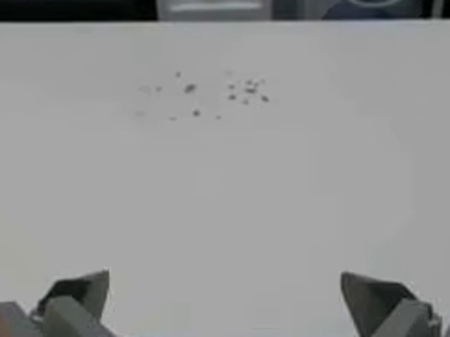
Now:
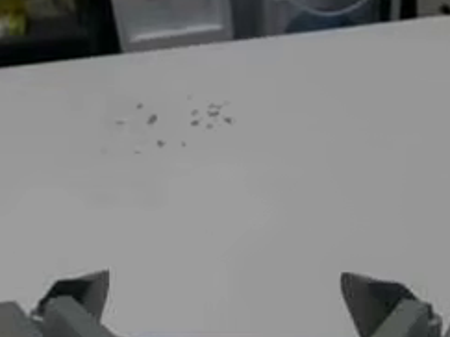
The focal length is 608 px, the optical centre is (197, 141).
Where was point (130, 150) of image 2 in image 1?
[164, 117]
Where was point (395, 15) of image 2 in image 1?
[437, 14]
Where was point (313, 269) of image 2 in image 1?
[332, 252]
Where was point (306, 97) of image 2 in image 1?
[342, 85]
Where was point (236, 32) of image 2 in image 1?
[274, 13]
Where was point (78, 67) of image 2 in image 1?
[119, 30]
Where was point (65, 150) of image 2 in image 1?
[101, 110]
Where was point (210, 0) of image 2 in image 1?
out of view
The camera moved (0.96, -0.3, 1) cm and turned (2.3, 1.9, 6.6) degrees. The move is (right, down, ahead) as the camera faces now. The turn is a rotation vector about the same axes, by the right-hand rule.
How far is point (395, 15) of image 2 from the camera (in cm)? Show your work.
In image 1: (437, 14)
Lens distortion: small
With the camera's turn undone = (437, 14) rotated by (-2.3, -1.9, -6.6) degrees = (398, 16)
Parallax in x = 398 − 395 = 3 px, too small to triangulate
Depth by eye ≈ 158.0 cm
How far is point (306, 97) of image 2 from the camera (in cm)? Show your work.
In image 1: (342, 85)
Lens distortion: small
With the camera's turn undone = (342, 85) rotated by (-2.3, -1.9, -6.6) degrees = (315, 95)
Parallax in x = 315 − 306 = 9 px, too small to triangulate
Depth by eye ≈ 54.1 cm
